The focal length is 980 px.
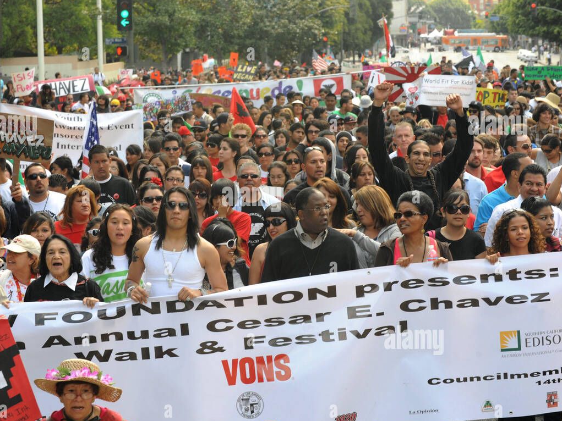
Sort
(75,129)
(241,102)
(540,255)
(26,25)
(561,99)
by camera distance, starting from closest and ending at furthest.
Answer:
1. (540,255)
2. (75,129)
3. (241,102)
4. (561,99)
5. (26,25)

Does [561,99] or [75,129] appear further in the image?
[561,99]

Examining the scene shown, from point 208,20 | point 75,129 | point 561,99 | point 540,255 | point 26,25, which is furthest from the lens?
point 26,25

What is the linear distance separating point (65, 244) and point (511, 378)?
2.72 metres

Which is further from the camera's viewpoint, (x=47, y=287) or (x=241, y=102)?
(x=241, y=102)

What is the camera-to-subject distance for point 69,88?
20.7 meters

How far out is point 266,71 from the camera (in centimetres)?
4183

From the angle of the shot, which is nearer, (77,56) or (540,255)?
(540,255)

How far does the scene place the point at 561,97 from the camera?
19188mm

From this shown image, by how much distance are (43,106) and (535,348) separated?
1566 centimetres

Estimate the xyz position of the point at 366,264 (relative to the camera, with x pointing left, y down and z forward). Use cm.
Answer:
(-55, 35, 630)

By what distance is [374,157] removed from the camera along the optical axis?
7.66 metres

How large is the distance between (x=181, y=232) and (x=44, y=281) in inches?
34.6

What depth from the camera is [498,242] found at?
20.0ft

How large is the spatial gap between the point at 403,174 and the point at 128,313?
10.0 feet

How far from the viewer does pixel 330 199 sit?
6.98 m

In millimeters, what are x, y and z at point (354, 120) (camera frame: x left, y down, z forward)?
(-1069, -1315, 14323)

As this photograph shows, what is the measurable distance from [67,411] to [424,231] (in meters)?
2.85

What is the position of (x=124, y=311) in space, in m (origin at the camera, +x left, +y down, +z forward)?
(0.88, 0.57, 5.44)

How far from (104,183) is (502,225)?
4.37m

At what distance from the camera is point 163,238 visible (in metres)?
5.99

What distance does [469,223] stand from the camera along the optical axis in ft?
26.5

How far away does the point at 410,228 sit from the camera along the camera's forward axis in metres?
5.90
